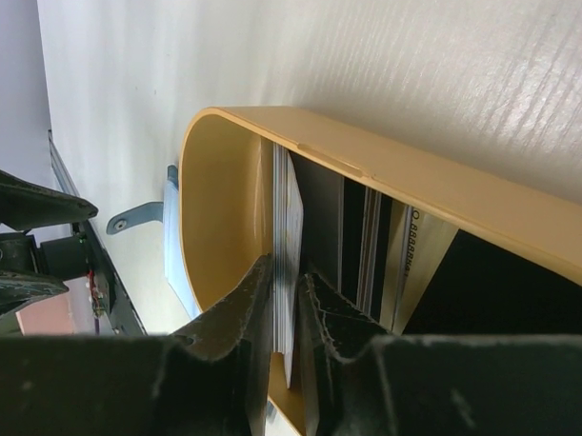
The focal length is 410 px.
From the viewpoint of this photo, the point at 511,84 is 10.8 centimeters away.
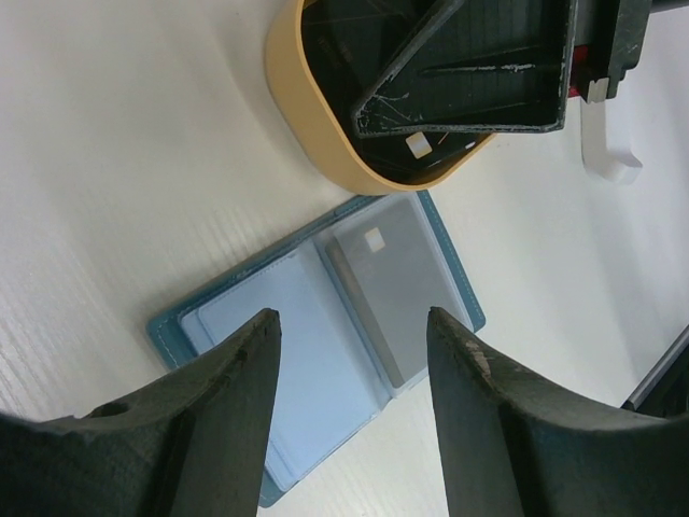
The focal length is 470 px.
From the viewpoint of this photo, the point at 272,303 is 20.7 centimeters away.
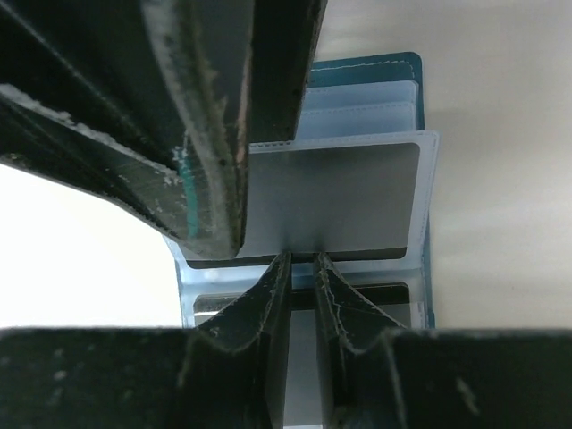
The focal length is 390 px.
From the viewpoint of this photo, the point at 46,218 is 16.7 centimeters away.
